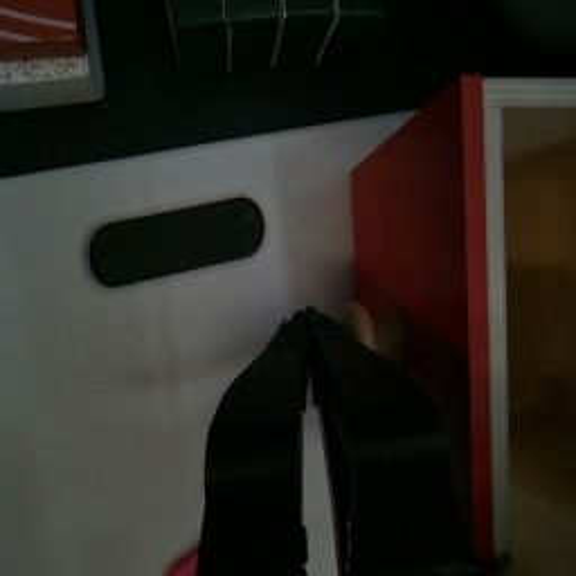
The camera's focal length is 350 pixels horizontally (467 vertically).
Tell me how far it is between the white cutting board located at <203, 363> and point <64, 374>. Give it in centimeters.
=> 6.4 cm
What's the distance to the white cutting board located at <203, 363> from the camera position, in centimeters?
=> 17.4 cm
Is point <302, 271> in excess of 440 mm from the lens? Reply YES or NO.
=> NO
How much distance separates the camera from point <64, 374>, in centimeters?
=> 16.2 cm
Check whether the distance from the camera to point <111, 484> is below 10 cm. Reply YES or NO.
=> NO
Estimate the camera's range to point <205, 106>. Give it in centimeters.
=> 17.0 cm
